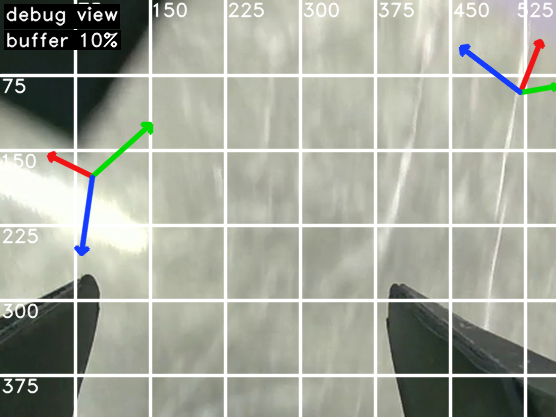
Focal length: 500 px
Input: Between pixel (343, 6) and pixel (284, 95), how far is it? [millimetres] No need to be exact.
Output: Taking depth into account, pixel (284, 95) and pixel (343, 6) are 99 mm apart.
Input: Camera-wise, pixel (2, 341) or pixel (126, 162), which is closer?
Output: Comparing how far pixel (2, 341) and pixel (126, 162) are from the camera, the nearer is pixel (2, 341).
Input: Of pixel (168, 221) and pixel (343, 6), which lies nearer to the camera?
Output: Comparing pixel (168, 221) with pixel (343, 6), the nearer to the camera is pixel (168, 221).
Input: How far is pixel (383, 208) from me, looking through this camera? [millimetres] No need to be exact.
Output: Looking through the camera, pixel (383, 208) is about 426 mm away.
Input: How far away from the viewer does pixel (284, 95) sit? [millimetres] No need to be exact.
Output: Measured from the camera, pixel (284, 95) is 412 mm away.
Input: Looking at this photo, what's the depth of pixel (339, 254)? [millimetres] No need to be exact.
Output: Pixel (339, 254) lies at roughly 409 mm from the camera.
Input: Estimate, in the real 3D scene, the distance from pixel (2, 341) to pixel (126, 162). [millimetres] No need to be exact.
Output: Going straight from pixel (2, 341) to pixel (126, 162) covers 288 mm.
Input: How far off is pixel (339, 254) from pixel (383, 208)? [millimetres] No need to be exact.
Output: Straight-line distance, pixel (383, 208) to pixel (339, 254): 56 mm.
